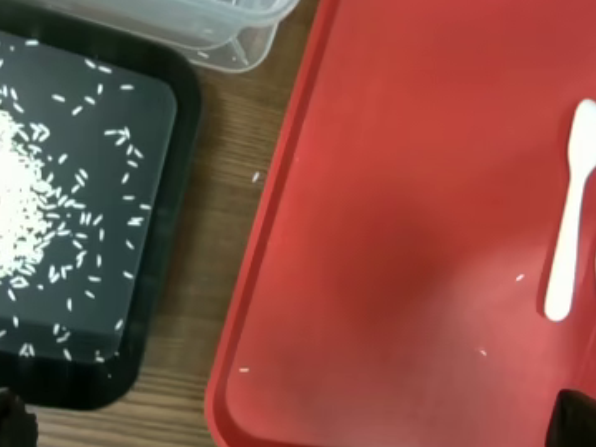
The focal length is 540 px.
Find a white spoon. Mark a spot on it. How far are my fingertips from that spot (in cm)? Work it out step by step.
Where the fingertips would meet: at (286, 418), depth ≈ 9.5 cm
White spoon: at (586, 145), depth ≈ 37.6 cm
Forward = object depth - fingertip depth = 37.6 - 9.5 = 28.1 cm
Right of the fingertips ≈ 20.8 cm
Down from the fingertips ≈ -9.1 cm
Total distance = sqrt(forward^2 + right^2 + down^2) = sqrt(28.1^2 + 20.8^2 + (-9.1)^2) = 36.1 cm
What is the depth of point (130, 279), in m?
0.304
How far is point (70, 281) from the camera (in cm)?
29.4
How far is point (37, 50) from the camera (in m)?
0.275
